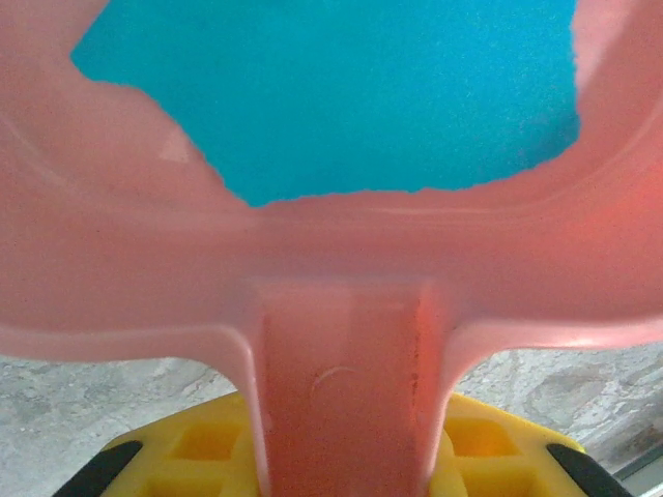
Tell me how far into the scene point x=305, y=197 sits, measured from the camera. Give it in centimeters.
7.6 cm
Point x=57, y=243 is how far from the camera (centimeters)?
6.6 cm
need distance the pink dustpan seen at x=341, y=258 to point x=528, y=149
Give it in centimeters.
4.0 cm
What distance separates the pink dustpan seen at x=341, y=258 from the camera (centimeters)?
6.5 cm
